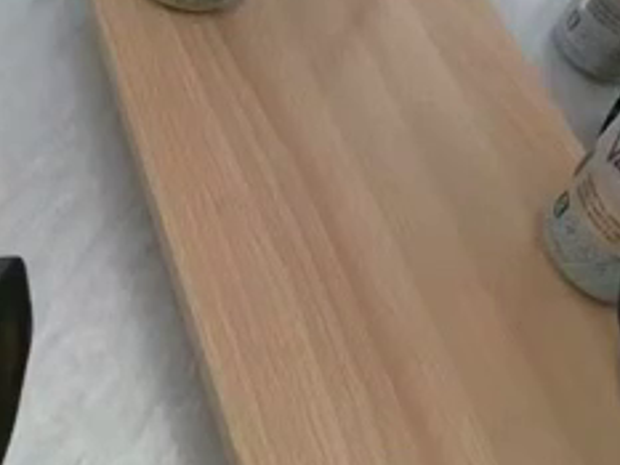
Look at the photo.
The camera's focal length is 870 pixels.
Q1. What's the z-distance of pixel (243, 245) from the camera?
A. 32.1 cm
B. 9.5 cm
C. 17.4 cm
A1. A

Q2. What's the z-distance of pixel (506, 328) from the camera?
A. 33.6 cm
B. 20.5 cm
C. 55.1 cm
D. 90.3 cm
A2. A

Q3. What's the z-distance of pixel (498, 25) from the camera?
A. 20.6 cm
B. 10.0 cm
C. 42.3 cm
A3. C

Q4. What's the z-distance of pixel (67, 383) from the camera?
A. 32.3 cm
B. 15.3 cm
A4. A

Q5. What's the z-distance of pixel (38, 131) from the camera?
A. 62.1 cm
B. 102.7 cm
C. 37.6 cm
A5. C

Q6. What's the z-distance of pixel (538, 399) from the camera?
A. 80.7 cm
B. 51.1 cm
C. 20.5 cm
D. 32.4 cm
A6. D

